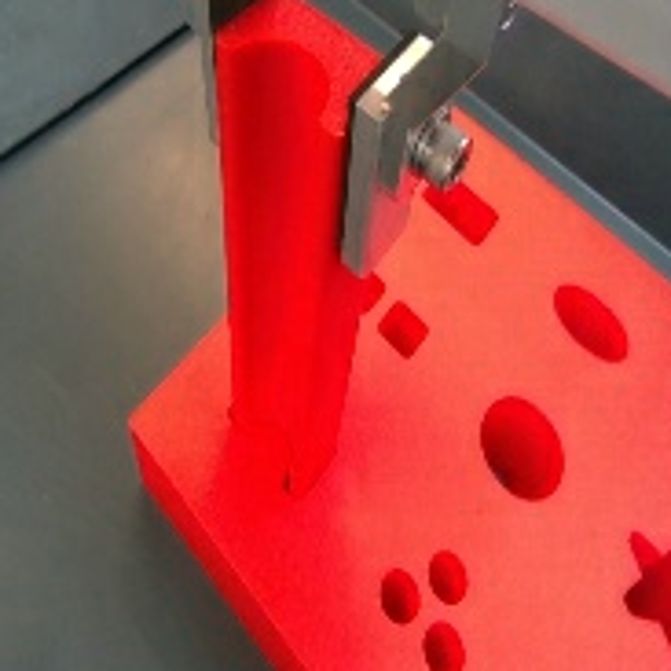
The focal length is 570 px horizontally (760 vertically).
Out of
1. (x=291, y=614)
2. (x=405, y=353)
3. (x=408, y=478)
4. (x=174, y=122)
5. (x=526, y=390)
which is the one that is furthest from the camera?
(x=174, y=122)

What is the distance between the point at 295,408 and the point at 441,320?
0.11 m

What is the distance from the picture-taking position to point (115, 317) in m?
0.29

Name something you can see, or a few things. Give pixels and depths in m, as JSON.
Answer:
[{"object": "red board", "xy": [566, 559], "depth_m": 0.233}, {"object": "bar", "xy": [273, 302], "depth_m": 0.163}]

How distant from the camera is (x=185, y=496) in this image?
21.4 centimetres

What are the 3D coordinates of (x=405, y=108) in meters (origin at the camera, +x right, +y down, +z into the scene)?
(0.013, -0.032, 0.107)

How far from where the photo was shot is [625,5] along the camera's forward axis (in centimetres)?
6.7

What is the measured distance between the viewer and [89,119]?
34.1 cm

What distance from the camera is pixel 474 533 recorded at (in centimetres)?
23.0

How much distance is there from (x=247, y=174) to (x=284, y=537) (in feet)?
0.38

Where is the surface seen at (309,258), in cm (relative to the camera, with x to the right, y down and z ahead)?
(-0.6, -1.4, 13.6)

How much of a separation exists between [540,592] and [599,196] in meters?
0.24

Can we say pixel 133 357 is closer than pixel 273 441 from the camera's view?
No

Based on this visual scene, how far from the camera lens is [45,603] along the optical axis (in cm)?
23.2

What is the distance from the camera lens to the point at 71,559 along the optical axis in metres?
0.24

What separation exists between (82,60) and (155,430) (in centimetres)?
21.9

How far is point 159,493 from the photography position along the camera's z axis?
248 mm

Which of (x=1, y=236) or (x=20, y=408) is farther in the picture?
(x=1, y=236)
